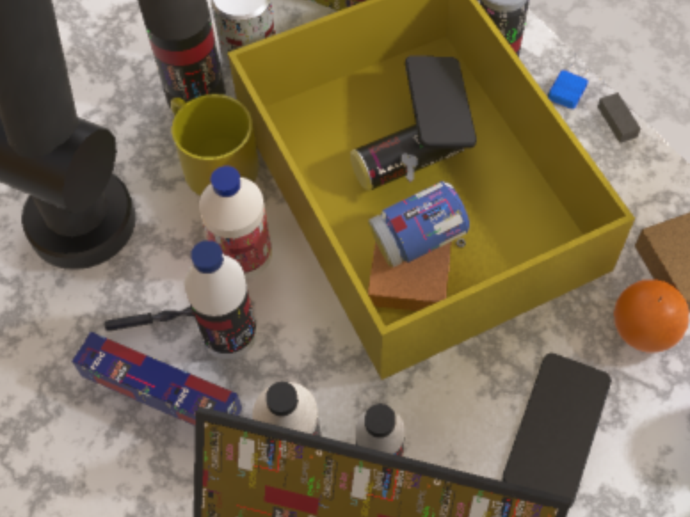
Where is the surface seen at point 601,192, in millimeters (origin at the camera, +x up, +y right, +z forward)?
(71, 280, 1124)

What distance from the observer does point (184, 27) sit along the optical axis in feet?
3.831

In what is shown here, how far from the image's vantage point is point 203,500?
38.96 inches

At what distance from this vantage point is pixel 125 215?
120.9 centimetres

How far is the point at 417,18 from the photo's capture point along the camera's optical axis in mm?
1305

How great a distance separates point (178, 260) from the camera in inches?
48.01

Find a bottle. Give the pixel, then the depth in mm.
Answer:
[237,221], 1101 mm

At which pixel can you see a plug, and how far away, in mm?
[568,87], 1304 mm

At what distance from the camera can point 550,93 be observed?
1.302 m

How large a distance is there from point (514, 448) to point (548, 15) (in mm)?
1611

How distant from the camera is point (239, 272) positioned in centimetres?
105.2

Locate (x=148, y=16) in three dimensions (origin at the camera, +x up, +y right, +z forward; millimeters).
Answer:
(269, -219, 1160)

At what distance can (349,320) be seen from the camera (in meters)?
1.177
